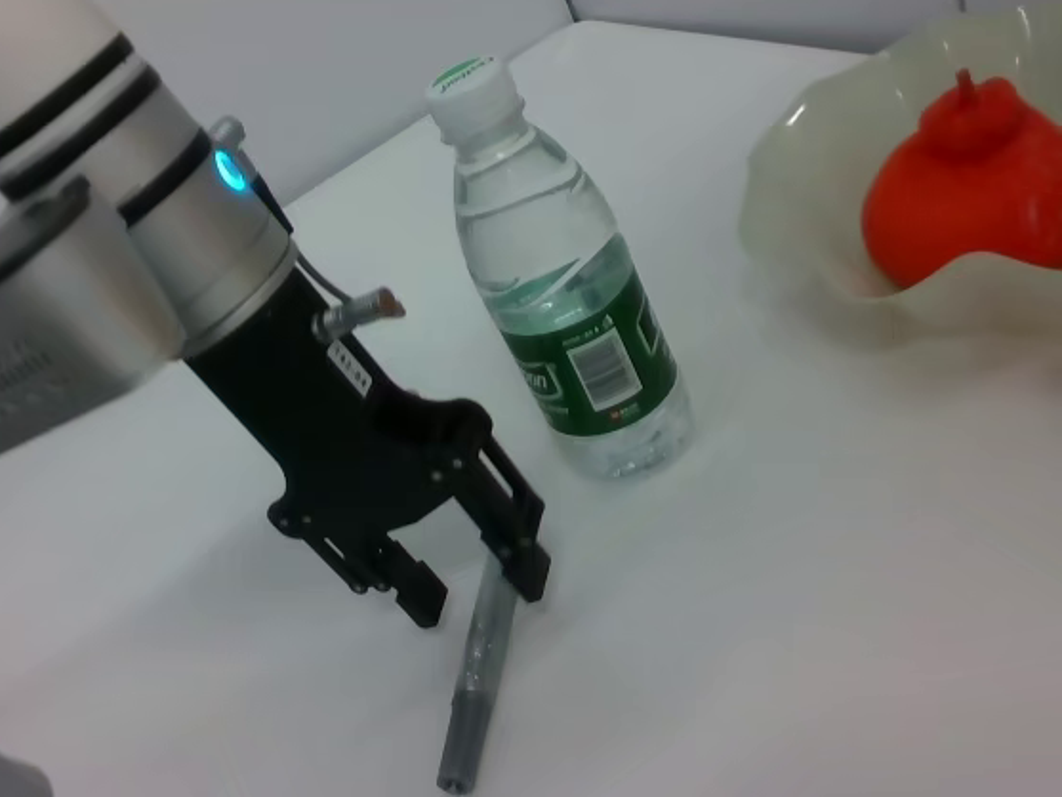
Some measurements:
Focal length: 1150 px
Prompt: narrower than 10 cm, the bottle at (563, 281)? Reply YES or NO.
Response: YES

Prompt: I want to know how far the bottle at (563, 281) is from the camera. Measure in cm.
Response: Close to 42.8 cm.

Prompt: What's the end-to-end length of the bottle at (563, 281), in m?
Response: Probably 0.182 m.

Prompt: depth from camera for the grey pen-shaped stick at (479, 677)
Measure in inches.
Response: The depth is 16.3 in.

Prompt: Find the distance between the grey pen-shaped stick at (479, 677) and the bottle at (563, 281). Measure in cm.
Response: My estimate is 14.7 cm.

